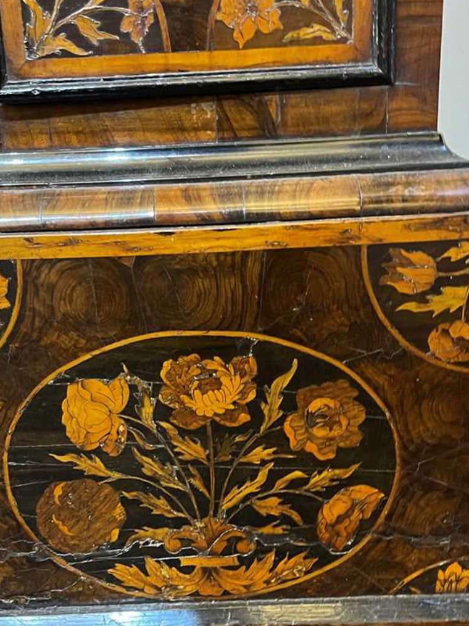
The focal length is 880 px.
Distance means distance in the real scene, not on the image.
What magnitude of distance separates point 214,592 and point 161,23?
0.46 metres

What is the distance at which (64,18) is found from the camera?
67cm

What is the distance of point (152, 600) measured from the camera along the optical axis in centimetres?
73

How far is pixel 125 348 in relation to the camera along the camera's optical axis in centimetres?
67

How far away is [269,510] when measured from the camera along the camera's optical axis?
27.9 inches

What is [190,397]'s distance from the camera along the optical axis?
26.9 inches

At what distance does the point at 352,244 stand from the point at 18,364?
0.27m

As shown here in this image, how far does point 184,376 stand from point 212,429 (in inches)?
1.9

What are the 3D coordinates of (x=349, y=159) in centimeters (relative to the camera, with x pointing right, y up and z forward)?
(9, 12, 69)

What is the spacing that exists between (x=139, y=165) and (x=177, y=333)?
14cm

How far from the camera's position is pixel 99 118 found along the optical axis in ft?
2.30

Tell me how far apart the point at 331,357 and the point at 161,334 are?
13 cm

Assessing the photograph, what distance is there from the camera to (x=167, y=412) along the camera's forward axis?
27.0 inches

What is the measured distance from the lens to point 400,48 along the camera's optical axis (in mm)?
696

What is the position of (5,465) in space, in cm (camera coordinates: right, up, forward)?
(-18, -12, 69)

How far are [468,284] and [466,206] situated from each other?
58 mm

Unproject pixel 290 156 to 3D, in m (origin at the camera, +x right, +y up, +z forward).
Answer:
(0.04, 0.12, 0.70)

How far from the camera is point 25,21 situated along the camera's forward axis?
0.67m
